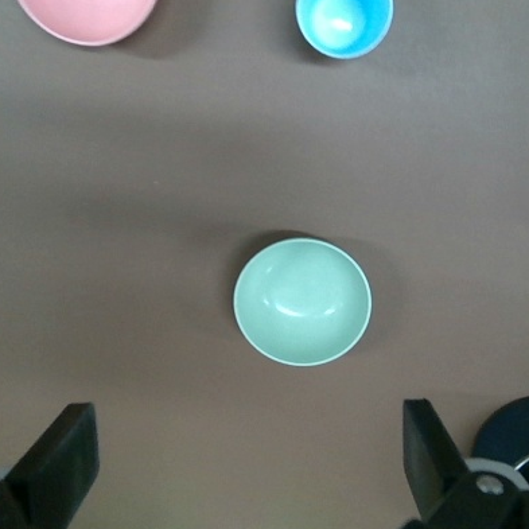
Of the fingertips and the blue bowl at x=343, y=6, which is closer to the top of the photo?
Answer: The blue bowl at x=343, y=6.
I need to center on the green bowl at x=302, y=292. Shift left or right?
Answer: Right.
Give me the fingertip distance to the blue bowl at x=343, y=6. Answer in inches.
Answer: Approximately 16.2 in.
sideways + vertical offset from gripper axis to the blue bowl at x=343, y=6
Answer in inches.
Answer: Right: 2.7 in, up: 8.6 in.
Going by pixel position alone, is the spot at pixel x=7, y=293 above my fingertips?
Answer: Yes.
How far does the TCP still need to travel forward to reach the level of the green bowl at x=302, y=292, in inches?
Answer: Approximately 15.2 in.
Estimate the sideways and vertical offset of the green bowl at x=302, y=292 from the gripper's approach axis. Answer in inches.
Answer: Right: 1.3 in, down: 2.6 in.
